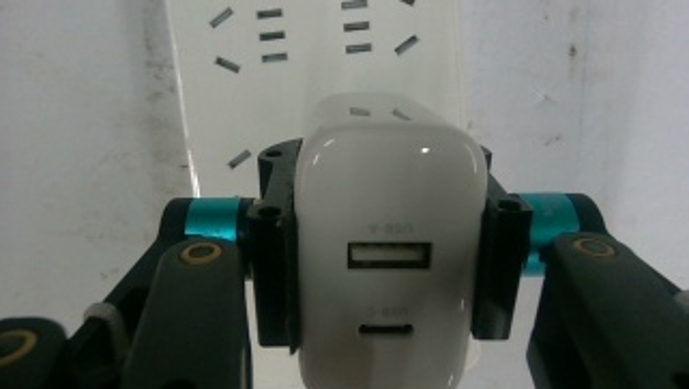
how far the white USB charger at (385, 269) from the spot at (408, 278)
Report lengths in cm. Roughly 0.5 centimetres in a straight line.
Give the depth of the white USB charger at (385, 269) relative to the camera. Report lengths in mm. Depth: 89 millimetres.
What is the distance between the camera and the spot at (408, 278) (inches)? The camera is 3.5 inches from the spot at (408, 278).
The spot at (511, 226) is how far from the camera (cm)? It's roughly 8.7 centimetres from the lens.
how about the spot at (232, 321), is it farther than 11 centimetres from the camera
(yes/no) No.
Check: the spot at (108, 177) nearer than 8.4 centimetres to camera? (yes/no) No.
